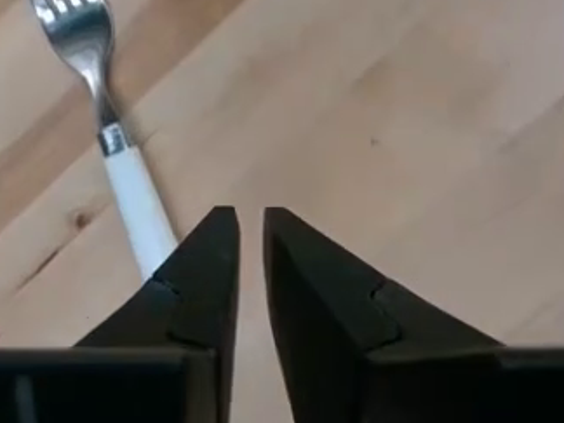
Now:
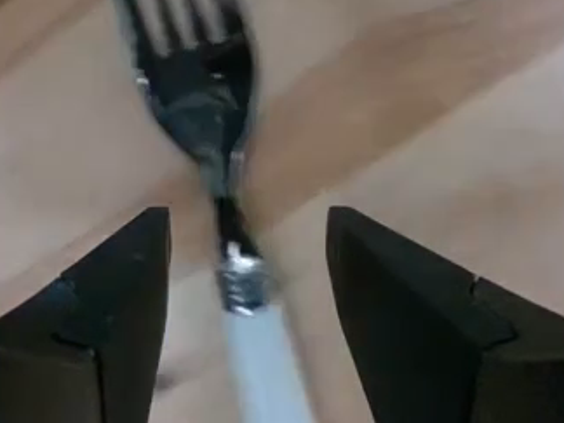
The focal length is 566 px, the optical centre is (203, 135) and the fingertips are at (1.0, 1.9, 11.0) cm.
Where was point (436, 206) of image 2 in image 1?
[221, 80]
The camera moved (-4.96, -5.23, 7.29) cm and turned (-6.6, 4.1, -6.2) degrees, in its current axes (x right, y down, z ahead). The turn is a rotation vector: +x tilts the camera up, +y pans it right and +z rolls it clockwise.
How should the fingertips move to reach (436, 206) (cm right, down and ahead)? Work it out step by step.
In image 1: (221, 80)
Lens distortion: small
Corrected for the turn = (221, 80) rotated by (6.6, -4.1, 6.2) degrees = (190, 13)
Shift in x = 190 - 436 = -246 px
Pixels from centre = 190 - 203 = -13 px
Depth = (focal length * move right - pixels from centre * move ahead) / shift = (566 * (-4.96) - (-13) * 7.29) / (-246) = (-2807.36 - (-94.77)) / (-246) = -2712.59 / (-246) = 11.0 cm
Right of the camera = (x - centre x) * depth / focal length = (436 - 203) * 11.0 / 566 = 4.5 cm
Down from the camera = (y - centre y) * depth / focal length = (206 - 135) * 11.0 / 566 = 1.4 cm
Offset = (right, down, depth) - fingertips = (4.5, 1.4, 11.0) - (1.0, 1.9, 11.0) = (3.5, -0.5, 0.0) cm
Between the fingers? maybe
